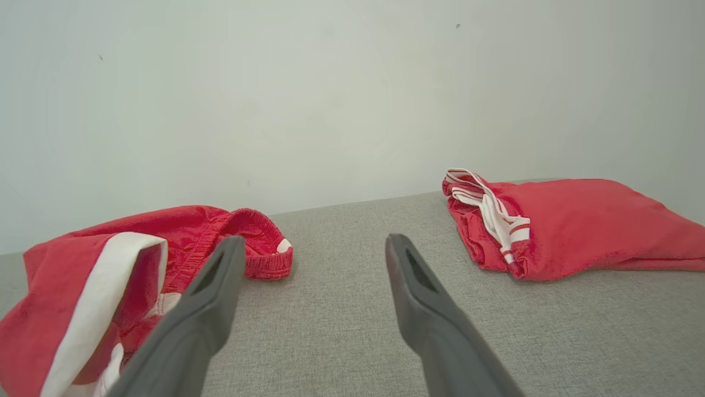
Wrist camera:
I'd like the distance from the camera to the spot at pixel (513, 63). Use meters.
I'd estimate 0.605 m.

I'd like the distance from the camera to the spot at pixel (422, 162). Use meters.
I'd estimate 0.650 m.

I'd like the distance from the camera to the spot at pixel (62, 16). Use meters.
I'd estimate 0.536 m.

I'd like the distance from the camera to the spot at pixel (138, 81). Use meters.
I'd estimate 0.574 m.

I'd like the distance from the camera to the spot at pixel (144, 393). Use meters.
I'd estimate 0.055 m.

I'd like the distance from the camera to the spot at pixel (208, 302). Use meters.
I'd estimate 0.078 m.

